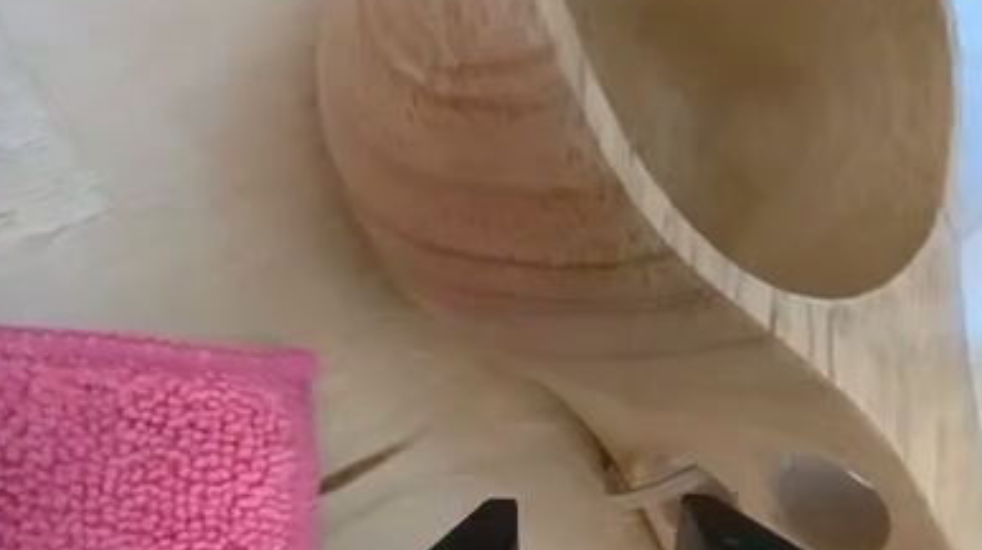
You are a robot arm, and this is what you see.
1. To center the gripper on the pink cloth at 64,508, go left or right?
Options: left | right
left
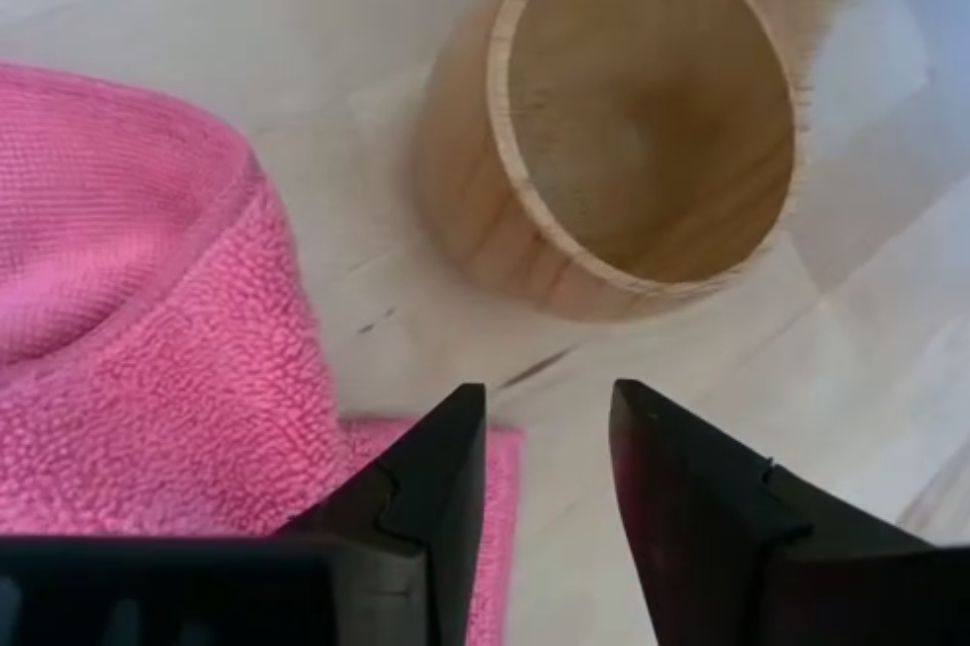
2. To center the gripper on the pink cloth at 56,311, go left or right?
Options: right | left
left
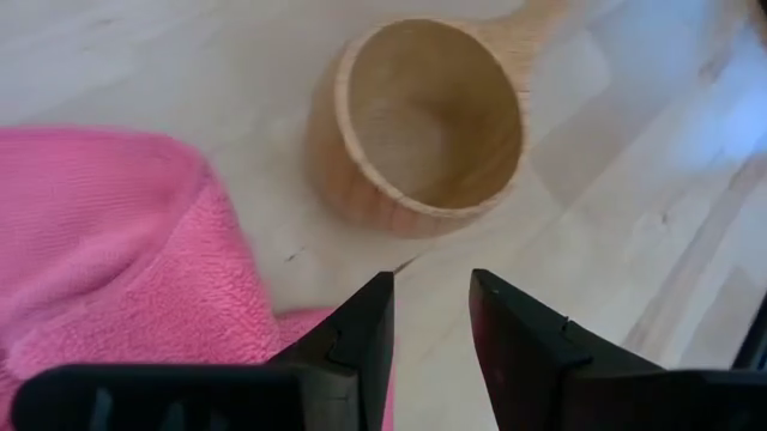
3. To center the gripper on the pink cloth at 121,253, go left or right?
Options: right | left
left
